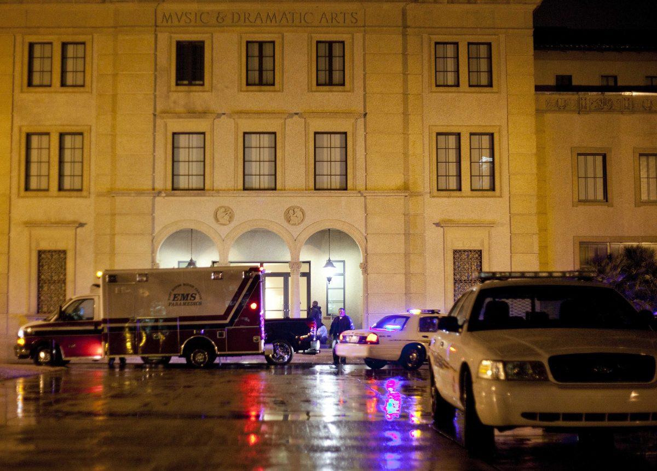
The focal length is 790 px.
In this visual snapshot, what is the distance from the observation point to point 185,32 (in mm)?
29000

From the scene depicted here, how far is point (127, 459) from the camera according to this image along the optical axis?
8336mm

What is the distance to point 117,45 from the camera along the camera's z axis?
28906 mm

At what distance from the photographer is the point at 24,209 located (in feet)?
94.6

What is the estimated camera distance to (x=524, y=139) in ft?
95.3

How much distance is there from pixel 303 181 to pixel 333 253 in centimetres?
382

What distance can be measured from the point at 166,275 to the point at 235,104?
9.36 meters

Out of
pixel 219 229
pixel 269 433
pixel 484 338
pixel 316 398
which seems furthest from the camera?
pixel 219 229

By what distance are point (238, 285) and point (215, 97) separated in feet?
32.6

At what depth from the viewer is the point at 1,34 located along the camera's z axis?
1145 inches

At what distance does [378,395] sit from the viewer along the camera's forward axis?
1438 centimetres

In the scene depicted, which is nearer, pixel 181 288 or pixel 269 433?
pixel 269 433

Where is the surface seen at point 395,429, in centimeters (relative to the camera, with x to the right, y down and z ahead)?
(87, 255, 1034)

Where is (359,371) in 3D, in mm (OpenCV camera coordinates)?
(819, 3524, 20438)

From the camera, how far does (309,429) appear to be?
10297 mm

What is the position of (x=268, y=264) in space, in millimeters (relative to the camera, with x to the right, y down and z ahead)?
(-2329, 1117, 30531)

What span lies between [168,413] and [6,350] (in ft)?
59.5

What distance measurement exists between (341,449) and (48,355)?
15584 mm

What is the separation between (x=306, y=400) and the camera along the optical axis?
13.5m

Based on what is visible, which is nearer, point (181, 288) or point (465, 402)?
point (465, 402)

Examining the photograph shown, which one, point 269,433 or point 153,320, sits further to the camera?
point 153,320

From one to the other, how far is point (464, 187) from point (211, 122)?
9.61 meters

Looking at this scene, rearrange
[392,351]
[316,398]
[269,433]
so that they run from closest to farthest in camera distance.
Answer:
[269,433]
[316,398]
[392,351]
